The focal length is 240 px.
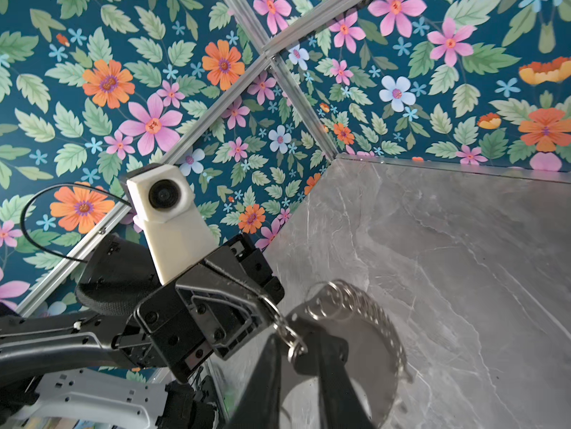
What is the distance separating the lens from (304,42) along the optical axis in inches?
24.21

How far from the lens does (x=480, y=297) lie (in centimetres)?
37.2

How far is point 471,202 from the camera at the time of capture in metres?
0.466

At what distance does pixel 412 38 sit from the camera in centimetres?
42.6

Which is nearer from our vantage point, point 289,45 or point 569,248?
point 569,248

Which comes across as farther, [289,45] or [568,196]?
[289,45]

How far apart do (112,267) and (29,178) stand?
1.775 ft

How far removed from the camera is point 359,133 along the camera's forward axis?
0.735m

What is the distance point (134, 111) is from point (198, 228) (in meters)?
0.578

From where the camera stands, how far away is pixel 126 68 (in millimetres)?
592

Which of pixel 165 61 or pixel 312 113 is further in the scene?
pixel 312 113

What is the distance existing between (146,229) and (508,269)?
499 mm

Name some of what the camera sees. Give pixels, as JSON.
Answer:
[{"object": "grey hoop", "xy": [377, 322]}]

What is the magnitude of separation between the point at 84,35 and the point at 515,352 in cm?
96.3

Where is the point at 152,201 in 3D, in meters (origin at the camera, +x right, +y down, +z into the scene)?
(-0.092, -0.009, 0.173)

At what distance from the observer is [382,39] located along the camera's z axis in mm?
467

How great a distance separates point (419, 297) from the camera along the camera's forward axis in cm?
43.1

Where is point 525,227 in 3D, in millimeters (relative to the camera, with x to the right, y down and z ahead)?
(405, 20, 384)
